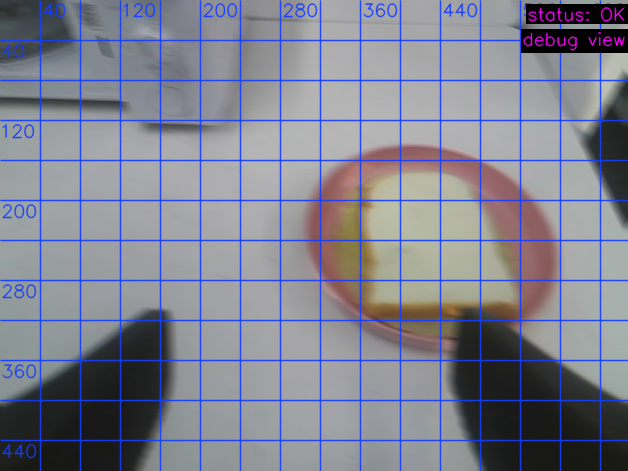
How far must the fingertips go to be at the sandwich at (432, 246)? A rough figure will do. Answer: 0.27 meters
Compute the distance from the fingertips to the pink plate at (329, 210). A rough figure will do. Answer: 0.34 meters
